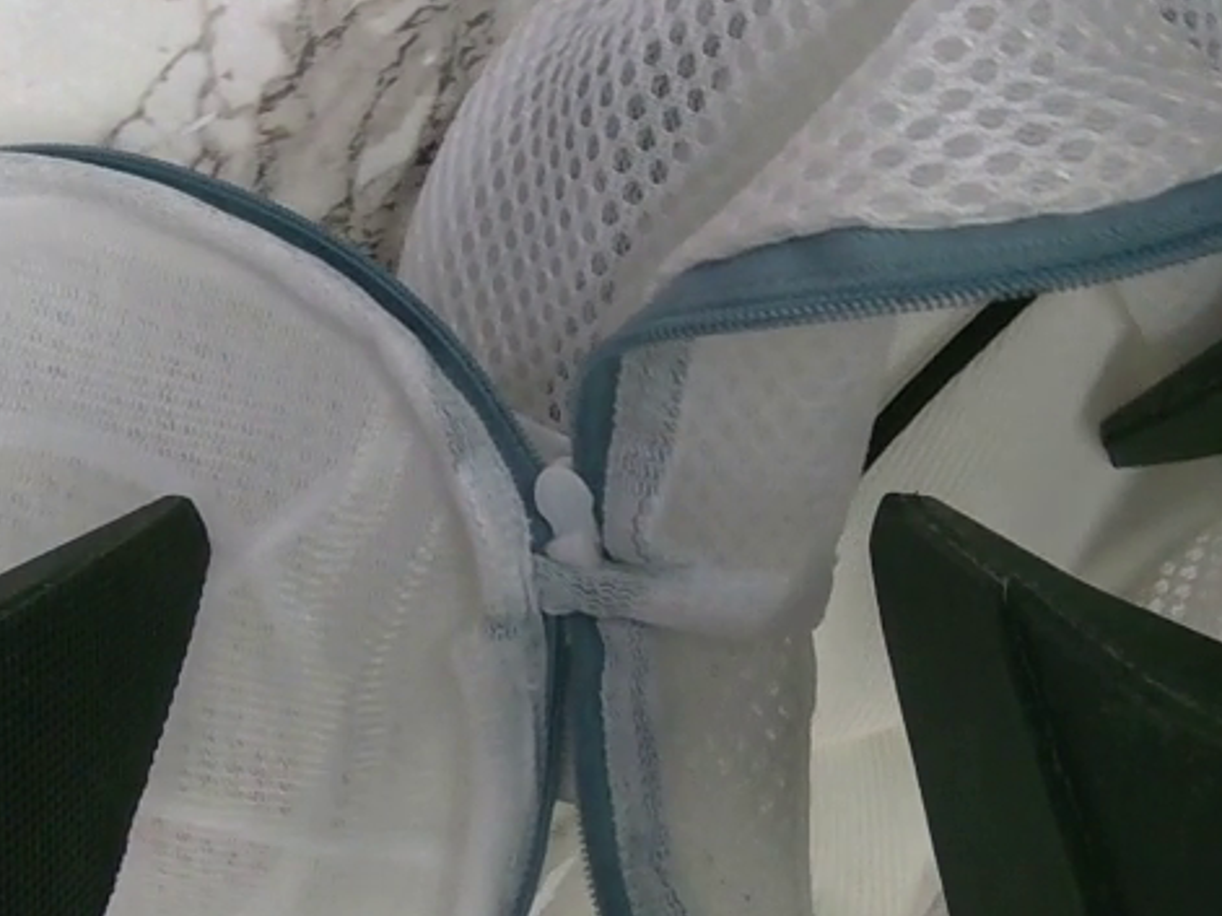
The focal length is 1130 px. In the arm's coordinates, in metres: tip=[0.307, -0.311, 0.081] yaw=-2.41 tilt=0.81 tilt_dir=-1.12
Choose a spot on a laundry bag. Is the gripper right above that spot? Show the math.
Laundry bag: pixel (883, 99)
Spot straight below the gripper: (536, 519)
Offset right in the picture ≈ 0.025 m
Offset up in the picture ≈ 0.050 m
Picture right, in the arm's axes = (cos(yaw), sin(yaw)) = (cos(-2.41), sin(-2.41)) = (-0.744, -0.668)
Picture up, in the arm's axes = (-sin(yaw), cos(yaw)) = (0.668, -0.744)
Move = offset right · picture right + offset up · picture up = 0.025 · (-0.744, -0.668) + 0.050 · (0.668, -0.744) = (0.015, -0.054) m
Target = tip + move = (0.307, -0.311) + (0.015, -0.054) = (0.322, -0.365) m
Length of the move = √(0.015² + (-0.054)²) = 0.056 m
Lined up (within 0.02 m)? 0.056 ≥ 0.02, so no
